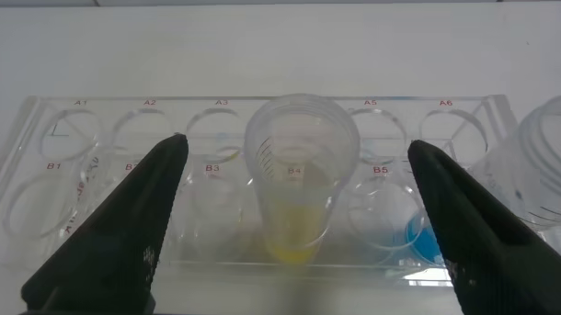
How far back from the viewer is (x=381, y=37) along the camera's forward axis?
0.270 metres

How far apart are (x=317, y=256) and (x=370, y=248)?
3.2 cm

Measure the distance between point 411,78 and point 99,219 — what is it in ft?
0.800

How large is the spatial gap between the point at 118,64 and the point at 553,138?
28.5cm

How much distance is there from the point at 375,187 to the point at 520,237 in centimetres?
10.7

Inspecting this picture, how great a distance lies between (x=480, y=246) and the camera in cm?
7.8

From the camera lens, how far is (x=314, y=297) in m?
0.167

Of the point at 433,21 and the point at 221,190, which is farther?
the point at 433,21

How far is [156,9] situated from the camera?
289 mm

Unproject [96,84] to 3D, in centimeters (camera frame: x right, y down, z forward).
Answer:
(-15.4, -6.1, 24.3)

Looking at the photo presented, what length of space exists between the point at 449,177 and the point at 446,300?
111 millimetres

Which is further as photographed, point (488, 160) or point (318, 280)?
point (318, 280)

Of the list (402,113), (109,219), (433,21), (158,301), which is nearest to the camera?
(109,219)

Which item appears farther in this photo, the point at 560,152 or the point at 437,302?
the point at 437,302

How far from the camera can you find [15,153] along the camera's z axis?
212 millimetres

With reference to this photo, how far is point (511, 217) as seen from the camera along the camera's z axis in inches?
3.11

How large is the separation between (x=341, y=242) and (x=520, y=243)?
4.42 inches

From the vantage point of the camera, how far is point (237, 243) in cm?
17.9

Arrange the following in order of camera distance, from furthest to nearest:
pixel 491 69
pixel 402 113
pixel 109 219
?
pixel 491 69 > pixel 402 113 > pixel 109 219

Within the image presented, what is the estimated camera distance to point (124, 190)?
0.086m

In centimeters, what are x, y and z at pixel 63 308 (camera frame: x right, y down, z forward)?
(-4.5, 3.1, 6.0)

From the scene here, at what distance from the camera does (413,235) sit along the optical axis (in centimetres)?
15.1

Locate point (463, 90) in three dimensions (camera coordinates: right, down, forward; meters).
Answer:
(0.146, -0.054, 0.241)
